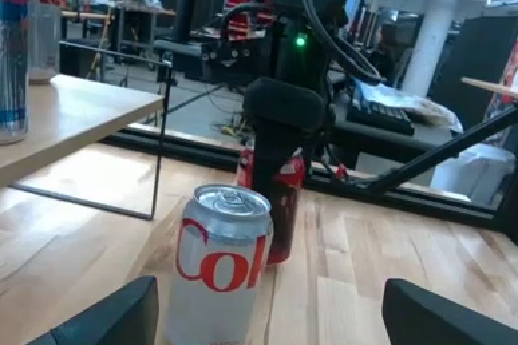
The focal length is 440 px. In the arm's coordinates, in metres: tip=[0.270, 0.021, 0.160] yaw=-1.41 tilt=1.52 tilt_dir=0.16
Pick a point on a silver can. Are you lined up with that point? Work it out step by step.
Silver can: pixel (218, 273)
Spot straight below the gripper: below the image
Error right in the image: about -0.005 m
Error up in the image: about 0.159 m
Image right, in the arm's axes = (cos(yaw), sin(yaw)) = (cos(-1.41), sin(-1.41)) = (0.160, -0.987)
Image up, in the arm's axes = (-sin(yaw), cos(yaw)) = (0.987, 0.160)
Move = error right * image right + error up * image up = -0.005 * (0.160, -0.987) + 0.159 * (0.987, 0.160) = (0.156, 0.030) m
Target = tip + move = (0.270, 0.021) + (0.156, 0.030) = (0.426, 0.051) m
Length of the move = sqrt(0.156^2 + 0.030^2) = 0.159 m
Lined up (within 0.02 m)? 0.159 >= 0.02, so no
